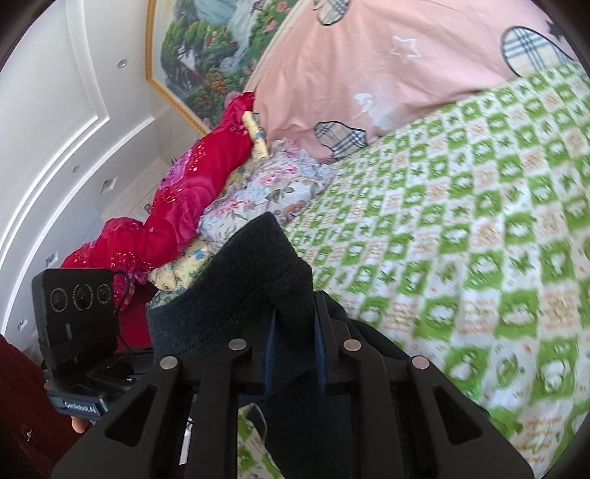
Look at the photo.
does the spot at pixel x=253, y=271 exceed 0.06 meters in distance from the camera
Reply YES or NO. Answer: YES.
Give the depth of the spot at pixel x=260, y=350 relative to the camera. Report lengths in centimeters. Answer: Approx. 8.2 centimeters.
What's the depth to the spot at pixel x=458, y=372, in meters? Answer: Approx. 0.115 meters.
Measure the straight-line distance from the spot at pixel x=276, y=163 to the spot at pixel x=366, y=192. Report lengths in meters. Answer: Approx. 0.380 meters.
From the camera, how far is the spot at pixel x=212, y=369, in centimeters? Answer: Approx. 6.6 centimeters.
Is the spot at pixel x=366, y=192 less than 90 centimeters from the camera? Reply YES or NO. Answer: YES.
